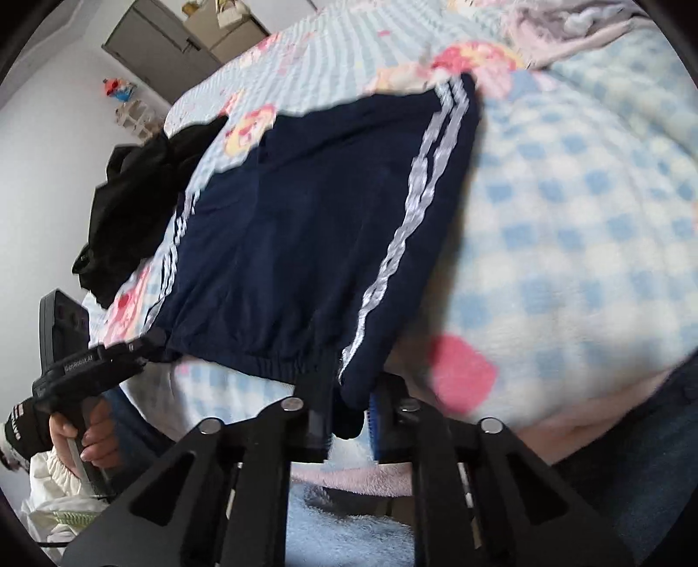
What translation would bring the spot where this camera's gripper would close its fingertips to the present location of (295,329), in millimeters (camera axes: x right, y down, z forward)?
(-30, -12, 17)

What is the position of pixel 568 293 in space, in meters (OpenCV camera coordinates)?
(0.096, 0.004, 0.087)

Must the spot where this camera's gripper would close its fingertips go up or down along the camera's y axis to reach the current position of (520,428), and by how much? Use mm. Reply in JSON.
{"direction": "down", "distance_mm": 24}

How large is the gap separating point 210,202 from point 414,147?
24.0 centimetres

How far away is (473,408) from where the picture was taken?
0.097 metres

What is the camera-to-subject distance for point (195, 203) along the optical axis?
0.311 meters

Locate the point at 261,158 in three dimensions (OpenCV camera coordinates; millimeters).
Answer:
(-90, -131, 248)

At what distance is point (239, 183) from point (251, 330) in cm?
17.4

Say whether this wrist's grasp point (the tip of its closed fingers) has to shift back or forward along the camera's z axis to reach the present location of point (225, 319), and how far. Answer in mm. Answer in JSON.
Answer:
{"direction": "forward", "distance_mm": 43}

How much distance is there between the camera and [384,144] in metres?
0.175

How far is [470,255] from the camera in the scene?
117 millimetres

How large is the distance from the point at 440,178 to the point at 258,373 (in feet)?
0.505

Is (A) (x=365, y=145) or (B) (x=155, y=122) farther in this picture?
(B) (x=155, y=122)

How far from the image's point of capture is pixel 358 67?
298 mm

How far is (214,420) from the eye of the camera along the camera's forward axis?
67mm

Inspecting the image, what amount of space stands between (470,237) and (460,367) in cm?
6.2

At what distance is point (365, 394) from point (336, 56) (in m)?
0.538

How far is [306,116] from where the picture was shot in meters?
0.240

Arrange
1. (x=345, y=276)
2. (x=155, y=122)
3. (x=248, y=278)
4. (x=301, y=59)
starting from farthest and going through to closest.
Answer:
(x=155, y=122), (x=301, y=59), (x=248, y=278), (x=345, y=276)

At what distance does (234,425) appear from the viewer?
0.072 metres

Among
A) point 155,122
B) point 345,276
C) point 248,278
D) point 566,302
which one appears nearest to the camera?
point 566,302

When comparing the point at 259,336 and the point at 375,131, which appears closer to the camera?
the point at 259,336

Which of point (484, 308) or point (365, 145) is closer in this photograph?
point (484, 308)

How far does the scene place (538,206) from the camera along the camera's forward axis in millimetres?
106

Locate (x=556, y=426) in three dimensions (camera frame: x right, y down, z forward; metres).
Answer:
(0.090, 0.062, 0.077)

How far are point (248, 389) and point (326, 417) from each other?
4.25 inches

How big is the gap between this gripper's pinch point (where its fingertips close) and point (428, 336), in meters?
0.040
